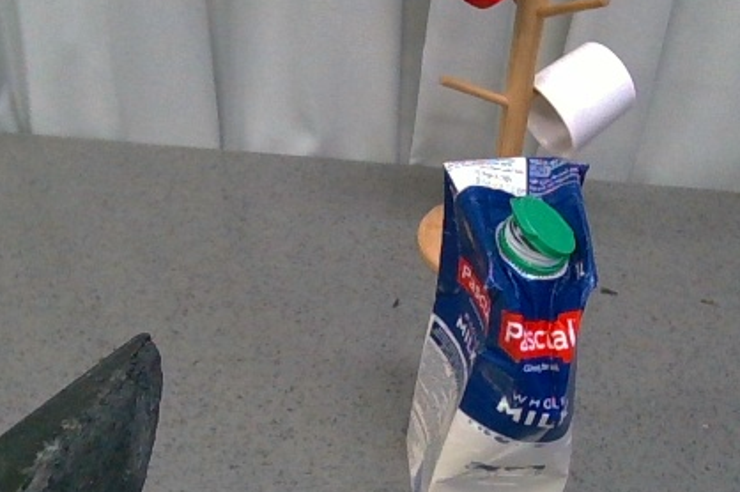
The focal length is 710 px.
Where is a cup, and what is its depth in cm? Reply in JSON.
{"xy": [585, 89], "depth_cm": 52.2}
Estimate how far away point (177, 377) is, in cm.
46.6
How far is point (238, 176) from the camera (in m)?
0.691
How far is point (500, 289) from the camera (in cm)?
28.2
